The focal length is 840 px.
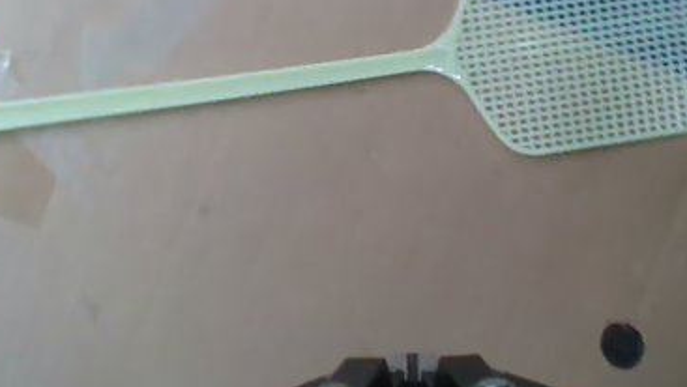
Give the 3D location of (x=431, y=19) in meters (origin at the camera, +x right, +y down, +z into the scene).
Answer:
(0.042, -0.083, 0.399)

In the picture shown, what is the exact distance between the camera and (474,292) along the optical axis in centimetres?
40.7

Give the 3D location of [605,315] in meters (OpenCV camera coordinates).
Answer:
(0.126, 0.059, 0.402)

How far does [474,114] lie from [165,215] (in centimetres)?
15.5

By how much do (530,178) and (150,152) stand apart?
0.182 meters

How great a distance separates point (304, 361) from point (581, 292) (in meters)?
0.137

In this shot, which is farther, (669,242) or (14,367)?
(14,367)

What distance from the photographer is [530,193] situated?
0.400m

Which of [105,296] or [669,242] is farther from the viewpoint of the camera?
[105,296]

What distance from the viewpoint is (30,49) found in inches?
16.48

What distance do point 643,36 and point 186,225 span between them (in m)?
0.237

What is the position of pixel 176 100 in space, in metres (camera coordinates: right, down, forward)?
(-0.079, -0.045, 0.412)

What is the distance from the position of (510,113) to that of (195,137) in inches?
5.94

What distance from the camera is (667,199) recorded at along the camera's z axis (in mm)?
395

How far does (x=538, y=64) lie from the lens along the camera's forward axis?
1.295 feet

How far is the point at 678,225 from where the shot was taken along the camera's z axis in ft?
1.297

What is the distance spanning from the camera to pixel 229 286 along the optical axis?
0.417m

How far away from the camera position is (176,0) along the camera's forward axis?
0.410m

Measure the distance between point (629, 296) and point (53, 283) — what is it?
0.276 meters

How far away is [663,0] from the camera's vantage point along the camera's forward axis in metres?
0.389

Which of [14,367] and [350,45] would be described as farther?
[14,367]
